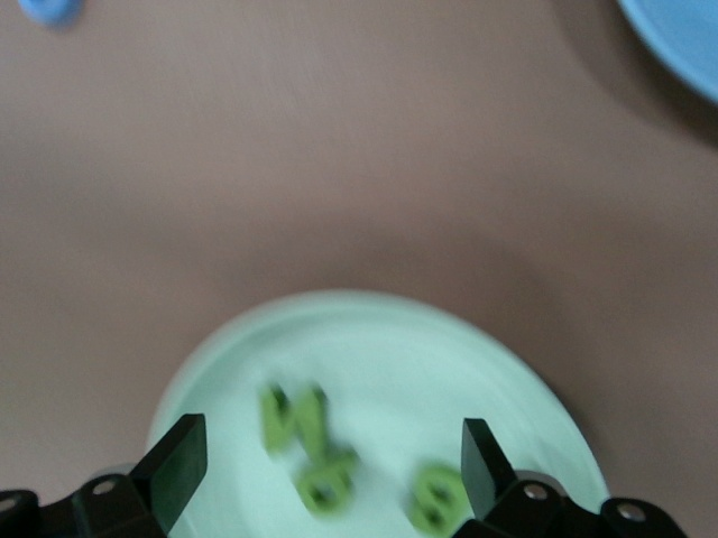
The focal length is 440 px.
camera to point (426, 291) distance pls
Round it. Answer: 19 centimetres
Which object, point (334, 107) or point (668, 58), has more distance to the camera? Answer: Point (334, 107)
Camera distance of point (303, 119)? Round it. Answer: 20 centimetres
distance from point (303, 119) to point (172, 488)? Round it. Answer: 15 centimetres
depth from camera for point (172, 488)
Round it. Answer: 12 centimetres
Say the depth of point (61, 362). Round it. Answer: 23 centimetres
